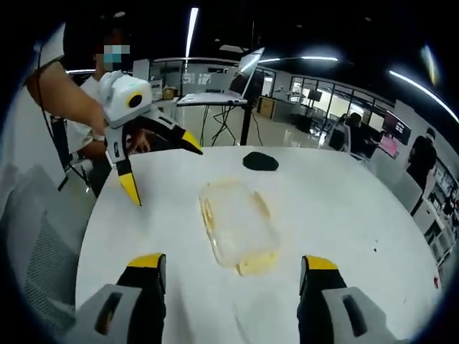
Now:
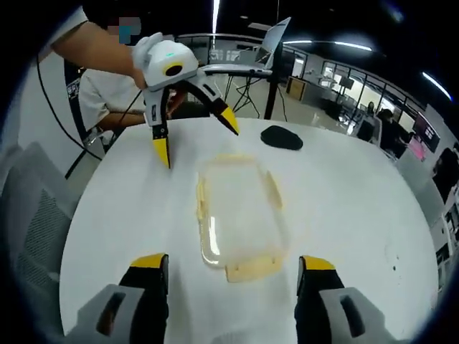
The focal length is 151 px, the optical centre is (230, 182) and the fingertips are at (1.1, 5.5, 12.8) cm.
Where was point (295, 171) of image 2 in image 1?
[276, 188]
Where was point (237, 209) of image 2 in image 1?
[235, 221]
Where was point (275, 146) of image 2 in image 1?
[256, 169]
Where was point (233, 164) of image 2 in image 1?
[225, 188]
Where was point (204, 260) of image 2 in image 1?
[217, 262]
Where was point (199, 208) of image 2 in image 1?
[207, 223]
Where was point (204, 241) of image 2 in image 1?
[215, 247]
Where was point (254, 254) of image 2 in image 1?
[254, 252]
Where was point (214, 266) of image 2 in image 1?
[226, 265]
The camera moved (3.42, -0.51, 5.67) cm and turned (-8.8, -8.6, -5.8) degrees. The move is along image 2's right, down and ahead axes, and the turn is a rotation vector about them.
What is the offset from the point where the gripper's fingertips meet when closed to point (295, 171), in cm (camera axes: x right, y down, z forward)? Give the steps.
Same point in image 1: (276, 188)
Lens distortion: small
Without the rotation = (276, 188) rotated by (8.8, 8.6, 5.8) degrees = (303, 171)
Shift in x = 303 - 295 = 8 px, too small to triangulate
Estimated depth ≈ 27.0 cm
Right of the camera ≈ 12.3 cm
Down from the camera ≈ -2.2 cm
From the fingertips = (right, down, depth) - fingertips = (12.3, -2.2, 27.0) - (1.1, 5.5, 12.8) = (11.2, -7.7, 14.2) cm
If I closed now, would that point be between the fingertips? no
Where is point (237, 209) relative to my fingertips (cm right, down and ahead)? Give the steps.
Same point in image 1: (235, 221)
Lens distortion: small
Without the rotation = (235, 221) rotated by (8.8, 8.6, 5.8) degrees = (255, 199)
Shift in x = 255 - 237 = 18 px
Pixels from centre = 255 - 230 = 25 px
Depth = (focal length · move right - pixels from centre · move ahead) / shift = (151 · 3.42 - 25 · 5.67) / 18 = (516.42 - 141.75) / 18 = 374.67 / 18 = 20.8 cm
Right of the camera = (x - centre x) · depth / focal length = (237 - 230) · 20.8 / 151 = 1.0 cm
Down from the camera = (y - centre y) · depth / focal length = (209 - 182) · 20.8 / 151 = 3.7 cm
From the fingertips = (right, down, depth) - fingertips = (1.0, 3.7, 20.8) - (1.1, 5.5, 12.8) = (-0.1, -1.8, 8.0) cm
If I closed now, would that point be between the fingertips? no
